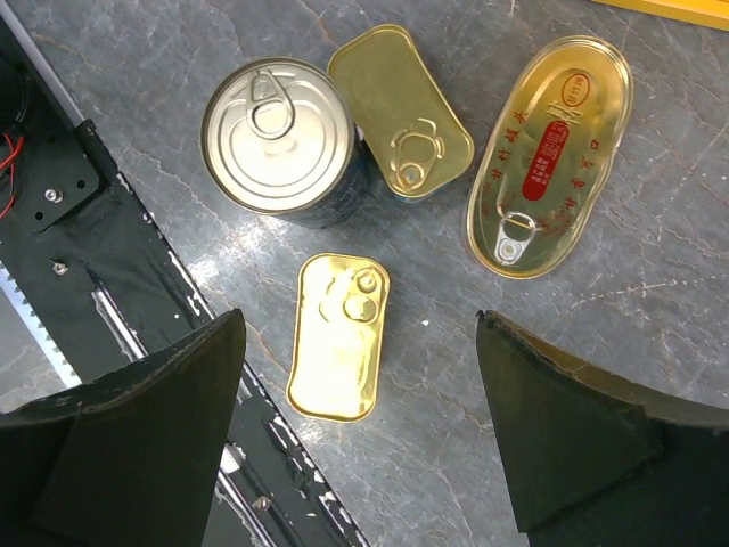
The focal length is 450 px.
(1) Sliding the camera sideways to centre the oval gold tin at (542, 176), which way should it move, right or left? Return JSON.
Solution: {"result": "right"}
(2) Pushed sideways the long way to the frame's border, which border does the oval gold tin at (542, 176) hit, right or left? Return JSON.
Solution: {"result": "left"}
